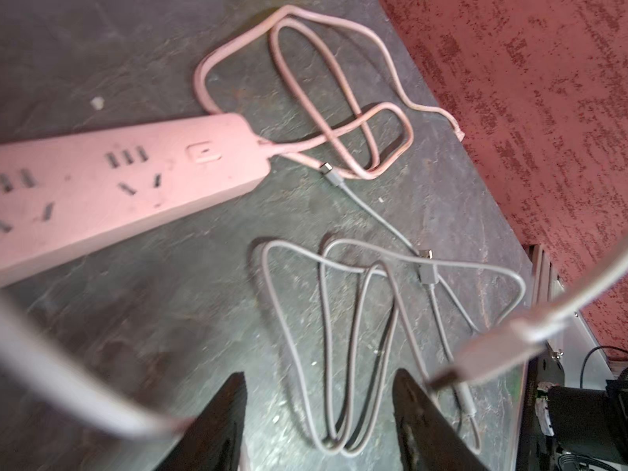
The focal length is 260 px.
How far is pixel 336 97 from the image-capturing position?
0.285 metres

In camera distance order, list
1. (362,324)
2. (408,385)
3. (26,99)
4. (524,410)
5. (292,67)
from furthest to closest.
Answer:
(524,410), (292,67), (362,324), (26,99), (408,385)

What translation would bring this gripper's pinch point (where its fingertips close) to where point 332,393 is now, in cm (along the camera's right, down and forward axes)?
(1.1, 5.2, 8.7)

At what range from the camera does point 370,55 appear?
35.3cm

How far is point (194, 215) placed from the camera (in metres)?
0.167

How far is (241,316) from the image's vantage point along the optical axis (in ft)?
0.540

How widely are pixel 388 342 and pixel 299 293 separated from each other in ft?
0.286

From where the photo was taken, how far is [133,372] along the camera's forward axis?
0.424 ft

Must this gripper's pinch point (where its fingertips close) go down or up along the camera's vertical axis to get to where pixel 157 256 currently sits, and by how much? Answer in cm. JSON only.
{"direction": "up", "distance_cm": 3.9}

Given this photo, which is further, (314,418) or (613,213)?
(613,213)

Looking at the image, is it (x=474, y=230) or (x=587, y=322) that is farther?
(x=587, y=322)

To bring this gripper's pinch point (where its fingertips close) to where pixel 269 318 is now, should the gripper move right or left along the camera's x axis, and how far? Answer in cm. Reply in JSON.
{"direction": "left", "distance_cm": 3.1}

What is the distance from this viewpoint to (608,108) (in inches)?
14.96

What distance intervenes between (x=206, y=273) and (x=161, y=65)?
13.9 centimetres

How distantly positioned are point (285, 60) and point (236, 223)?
0.171 meters

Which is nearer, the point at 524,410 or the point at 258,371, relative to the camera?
the point at 258,371

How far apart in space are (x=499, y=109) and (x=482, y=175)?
0.115 metres

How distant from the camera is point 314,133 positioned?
0.250 metres

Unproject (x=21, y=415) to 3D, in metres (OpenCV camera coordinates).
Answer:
(-0.115, 0.067, 0.107)

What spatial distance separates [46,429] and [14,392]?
19mm

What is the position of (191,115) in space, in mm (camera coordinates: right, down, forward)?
(-85, -78, 186)

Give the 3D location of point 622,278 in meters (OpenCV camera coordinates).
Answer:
(0.551, 0.073, 0.461)

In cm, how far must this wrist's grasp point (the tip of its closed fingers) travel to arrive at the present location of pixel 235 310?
8.4

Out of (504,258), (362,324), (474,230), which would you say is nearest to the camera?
(362,324)

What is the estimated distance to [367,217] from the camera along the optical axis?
0.846 ft

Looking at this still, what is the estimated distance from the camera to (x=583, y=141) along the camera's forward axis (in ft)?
1.355

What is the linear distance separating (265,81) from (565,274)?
64.2cm
